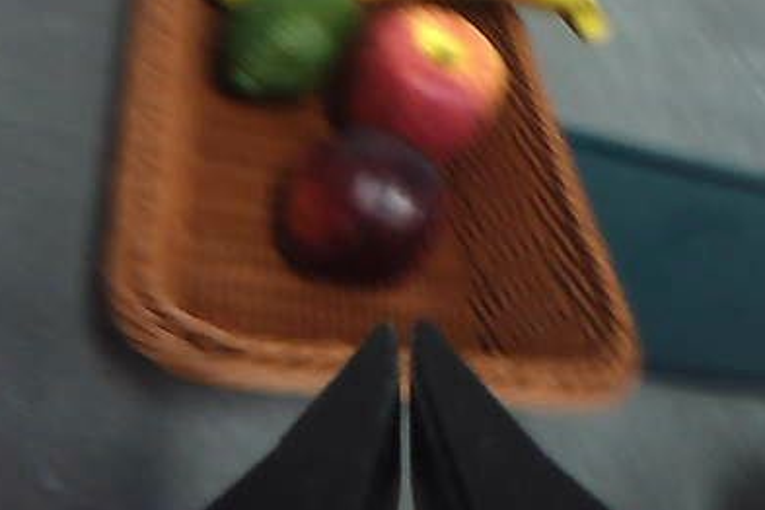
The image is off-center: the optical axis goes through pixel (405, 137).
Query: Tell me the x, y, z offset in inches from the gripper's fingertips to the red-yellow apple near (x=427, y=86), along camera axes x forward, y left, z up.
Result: 9.9, -0.3, 2.0
